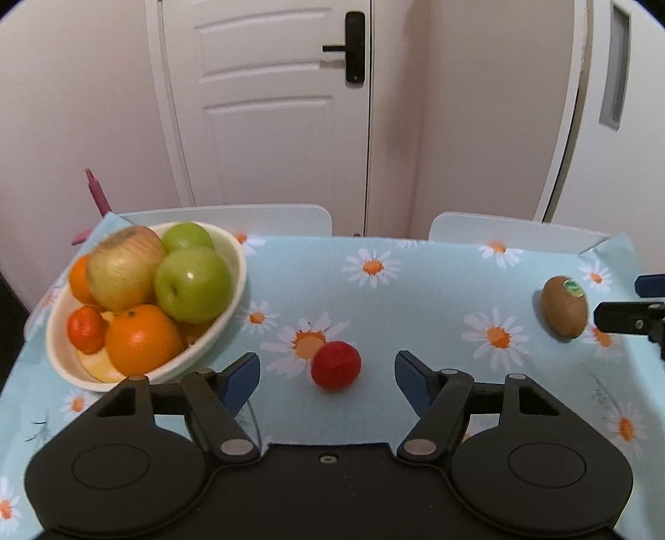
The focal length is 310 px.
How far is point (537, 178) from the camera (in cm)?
34.1
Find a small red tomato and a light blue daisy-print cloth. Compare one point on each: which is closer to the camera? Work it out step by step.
Small red tomato: pixel (336, 362), depth ≈ 18.8 cm
Light blue daisy-print cloth: pixel (460, 306), depth ≈ 25.1 cm
Depths: 18.8 < 25.1
Answer: small red tomato
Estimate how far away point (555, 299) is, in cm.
21.8
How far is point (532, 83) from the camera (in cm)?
30.0
